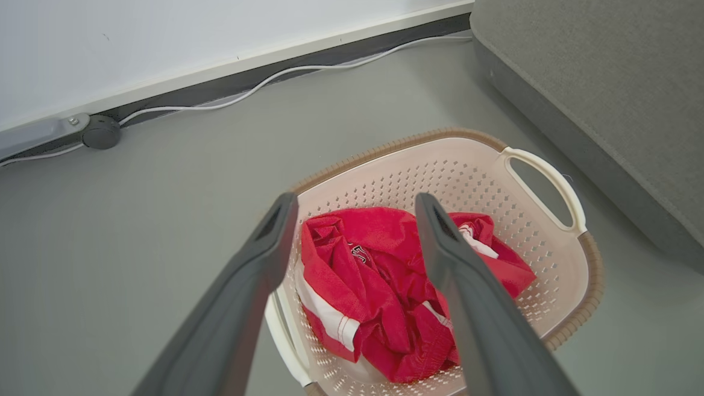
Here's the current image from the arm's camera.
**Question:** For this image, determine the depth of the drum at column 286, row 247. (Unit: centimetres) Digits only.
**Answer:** Not in the image.

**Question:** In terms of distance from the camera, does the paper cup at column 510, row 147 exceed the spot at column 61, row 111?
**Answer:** Paper cup not visible.

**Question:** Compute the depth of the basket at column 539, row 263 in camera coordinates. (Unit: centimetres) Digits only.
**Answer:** 30.7

